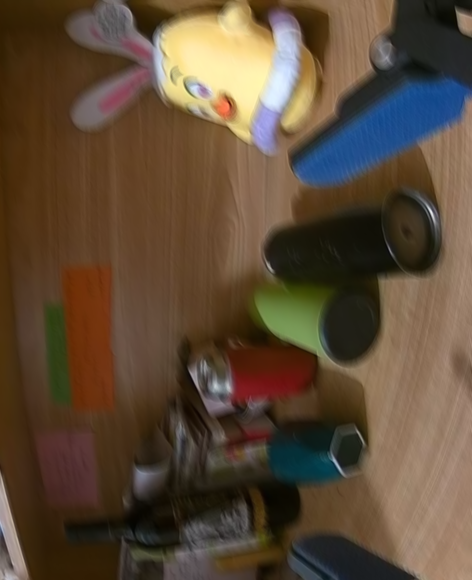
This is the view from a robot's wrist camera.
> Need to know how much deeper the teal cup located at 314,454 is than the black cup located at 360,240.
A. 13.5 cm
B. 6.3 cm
B.
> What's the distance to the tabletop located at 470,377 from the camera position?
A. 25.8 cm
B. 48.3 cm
A.
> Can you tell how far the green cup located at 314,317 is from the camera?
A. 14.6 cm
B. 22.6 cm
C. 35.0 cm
C.
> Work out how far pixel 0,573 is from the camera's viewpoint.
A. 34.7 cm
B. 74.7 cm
A.
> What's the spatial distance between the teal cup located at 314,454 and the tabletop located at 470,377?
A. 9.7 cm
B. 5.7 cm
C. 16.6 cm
C.
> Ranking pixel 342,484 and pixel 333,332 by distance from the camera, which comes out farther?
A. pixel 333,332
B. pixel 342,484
B.
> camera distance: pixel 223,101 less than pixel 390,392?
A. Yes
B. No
B.
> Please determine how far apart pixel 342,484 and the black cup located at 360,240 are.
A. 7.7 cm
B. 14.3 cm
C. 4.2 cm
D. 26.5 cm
D.
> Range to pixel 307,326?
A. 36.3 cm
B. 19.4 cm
A.
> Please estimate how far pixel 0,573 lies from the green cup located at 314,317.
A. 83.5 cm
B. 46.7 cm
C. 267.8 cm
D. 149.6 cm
B.
